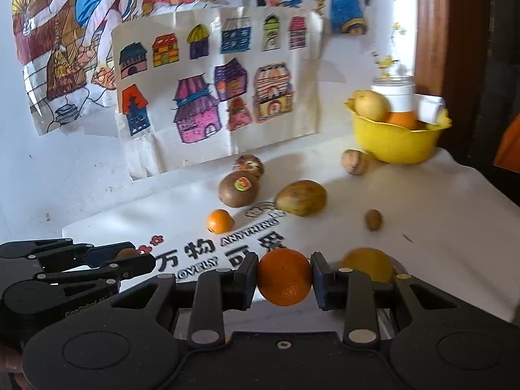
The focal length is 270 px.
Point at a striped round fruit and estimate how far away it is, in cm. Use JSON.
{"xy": [248, 164], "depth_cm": 44.1}
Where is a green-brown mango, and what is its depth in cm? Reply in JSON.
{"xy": [301, 198], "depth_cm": 36.3}
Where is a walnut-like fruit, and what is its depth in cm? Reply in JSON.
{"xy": [354, 161], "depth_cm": 44.8}
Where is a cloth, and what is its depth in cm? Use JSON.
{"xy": [443, 206], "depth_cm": 38.8}
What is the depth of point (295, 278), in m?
0.121
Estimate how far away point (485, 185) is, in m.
0.425
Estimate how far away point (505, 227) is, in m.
0.334
